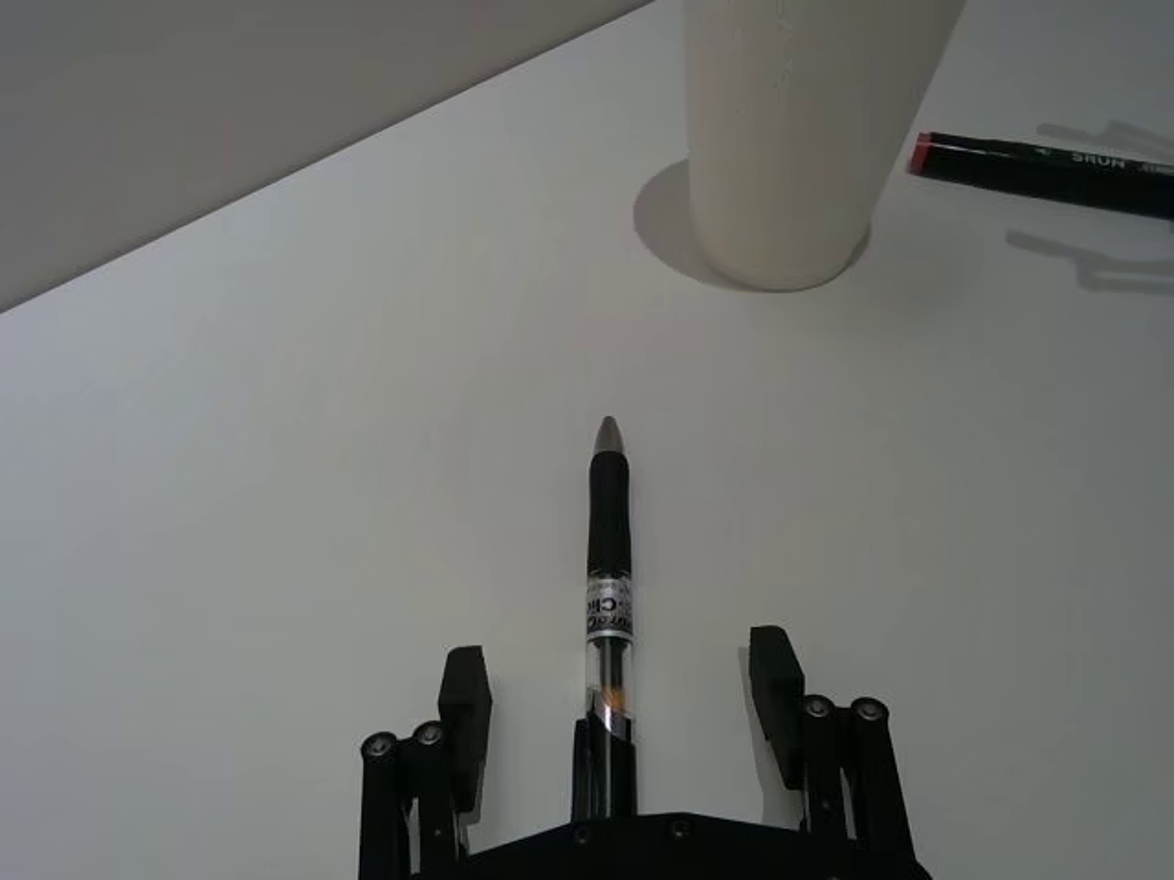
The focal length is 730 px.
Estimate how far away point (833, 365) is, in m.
0.245
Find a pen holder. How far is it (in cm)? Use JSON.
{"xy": [791, 147], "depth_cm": 21.5}
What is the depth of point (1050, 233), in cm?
28.0
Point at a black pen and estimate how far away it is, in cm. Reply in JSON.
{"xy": [611, 550], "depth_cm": 19.5}
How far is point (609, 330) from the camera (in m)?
0.258
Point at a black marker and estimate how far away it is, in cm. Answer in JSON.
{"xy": [1046, 173], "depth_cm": 28.3}
